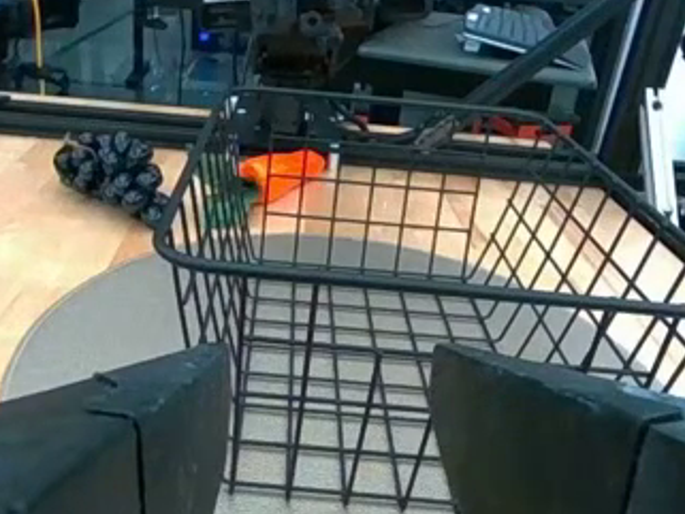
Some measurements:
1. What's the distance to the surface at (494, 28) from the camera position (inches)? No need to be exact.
Approximately 55 in.
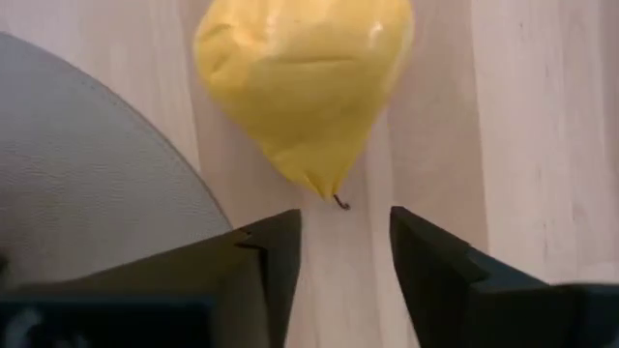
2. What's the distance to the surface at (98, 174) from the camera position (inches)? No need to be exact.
Approximately 5 in.
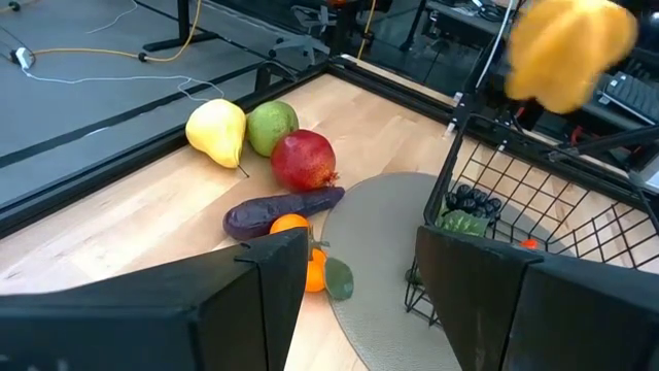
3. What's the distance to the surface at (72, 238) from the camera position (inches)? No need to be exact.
Approximately 13 in.
